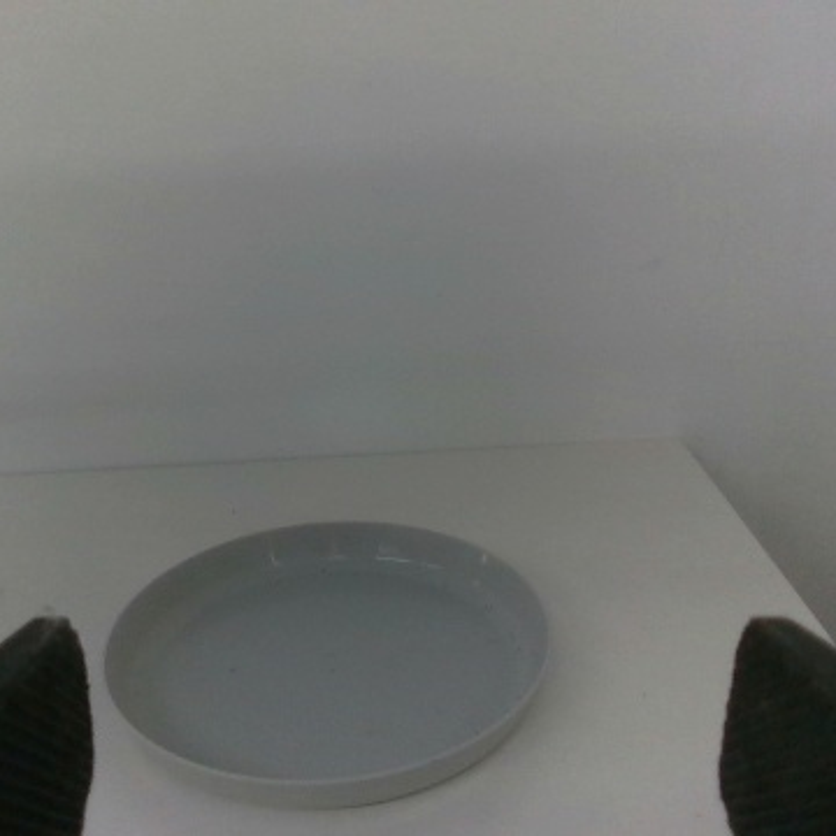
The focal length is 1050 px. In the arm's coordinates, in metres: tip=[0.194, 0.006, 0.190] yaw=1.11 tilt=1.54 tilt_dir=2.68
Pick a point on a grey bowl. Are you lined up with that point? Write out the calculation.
Grey bowl: pixel (333, 658)
Where the gripper would land if lowered vertically: below the image
Gap right in the image ≈ -0.018 m
Gap up in the image ≈ 0.286 m
Image right, in the arm's axes = (cos(yaw), sin(yaw)) = (cos(1.11), sin(1.11)) = (0.445, 0.896)
Image up, in the arm's axes = (-sin(yaw), cos(yaw)) = (-0.896, 0.445)
Move = gap right × image right + gap up × image up = -0.018 × (0.445, 0.896) + 0.286 × (-0.896, 0.445) = (-0.264, 0.111) m
New position = tip + move = (0.194, 0.006) + (-0.264, 0.111) = (-0.070, 0.117) m
Length of the move = √((-0.264)² + 0.111²) = 0.286 m
Lined up (within 0.02 m)? 0.286 ≥ 0.02, so no
